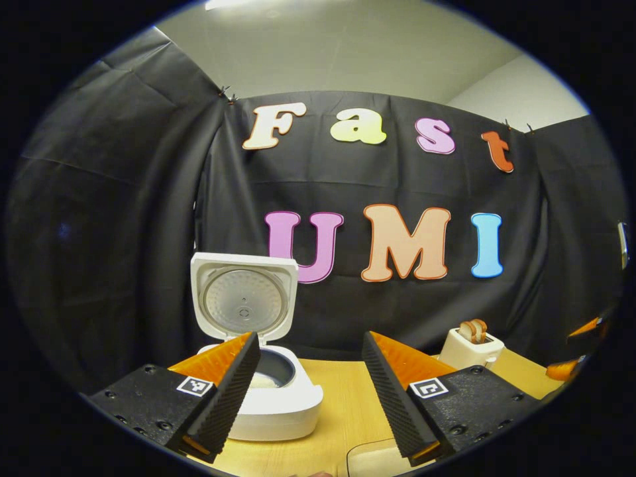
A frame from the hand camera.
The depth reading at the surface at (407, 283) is 73.3 centimeters.
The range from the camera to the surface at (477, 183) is 70.3 centimeters.
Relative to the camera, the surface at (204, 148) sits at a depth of 75.5 centimeters.
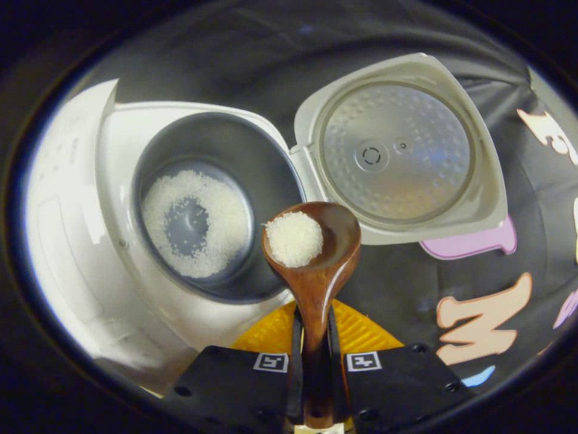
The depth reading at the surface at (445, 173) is 15.8 centimeters.
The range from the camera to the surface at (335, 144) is 23.7 centimeters.
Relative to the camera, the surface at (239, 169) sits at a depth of 26.7 centimeters.
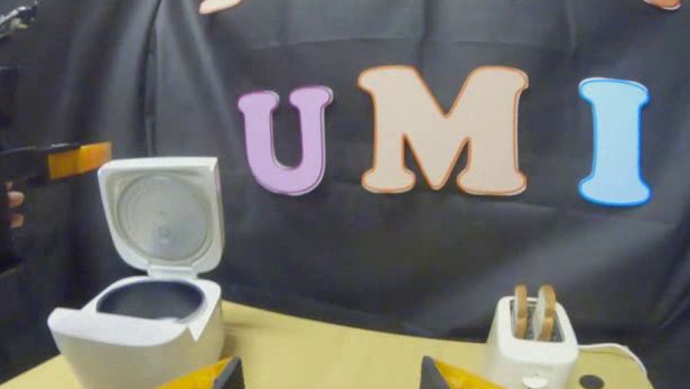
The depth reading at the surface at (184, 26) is 93.4 centimeters.
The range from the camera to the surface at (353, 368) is 58.6 centimeters.
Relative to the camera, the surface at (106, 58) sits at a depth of 80.7 centimeters.
